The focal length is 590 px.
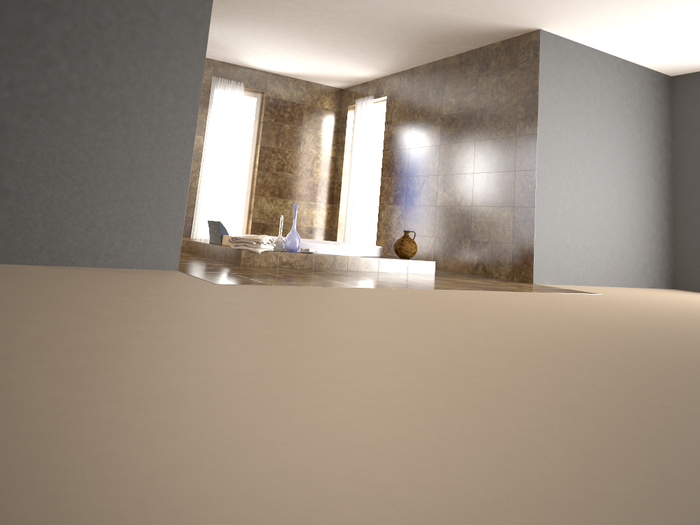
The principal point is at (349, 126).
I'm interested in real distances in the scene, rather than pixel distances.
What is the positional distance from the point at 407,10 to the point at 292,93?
3318 millimetres

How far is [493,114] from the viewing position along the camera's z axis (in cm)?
632

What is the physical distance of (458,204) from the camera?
258 inches

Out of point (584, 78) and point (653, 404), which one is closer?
point (653, 404)

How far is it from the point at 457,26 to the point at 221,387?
528 centimetres

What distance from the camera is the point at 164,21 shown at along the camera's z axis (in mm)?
3932

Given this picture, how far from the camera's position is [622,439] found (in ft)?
3.63

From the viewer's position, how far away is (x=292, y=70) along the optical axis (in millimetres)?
8345

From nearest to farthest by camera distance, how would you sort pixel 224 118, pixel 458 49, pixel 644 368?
pixel 644 368 → pixel 458 49 → pixel 224 118

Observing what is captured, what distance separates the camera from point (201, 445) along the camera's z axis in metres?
0.91

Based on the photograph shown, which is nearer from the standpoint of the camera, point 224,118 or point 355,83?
point 224,118

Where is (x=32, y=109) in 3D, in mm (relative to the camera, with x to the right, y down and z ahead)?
(-1861, -99, 3462)

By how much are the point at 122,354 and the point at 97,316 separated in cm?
57

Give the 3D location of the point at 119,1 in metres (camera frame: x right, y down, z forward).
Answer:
(-1.48, -0.80, 3.79)

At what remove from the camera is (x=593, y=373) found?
169 cm

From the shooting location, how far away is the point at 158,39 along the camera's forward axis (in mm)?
3897

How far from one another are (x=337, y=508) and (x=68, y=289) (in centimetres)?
214

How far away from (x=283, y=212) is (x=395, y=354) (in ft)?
22.3

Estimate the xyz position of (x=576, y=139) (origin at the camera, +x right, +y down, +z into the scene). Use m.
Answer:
(2.33, 0.14, 6.07)

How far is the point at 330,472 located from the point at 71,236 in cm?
312

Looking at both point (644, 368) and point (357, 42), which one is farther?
point (357, 42)

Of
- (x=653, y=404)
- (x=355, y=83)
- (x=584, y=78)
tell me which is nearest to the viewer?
(x=653, y=404)

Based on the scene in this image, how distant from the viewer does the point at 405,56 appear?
7233mm
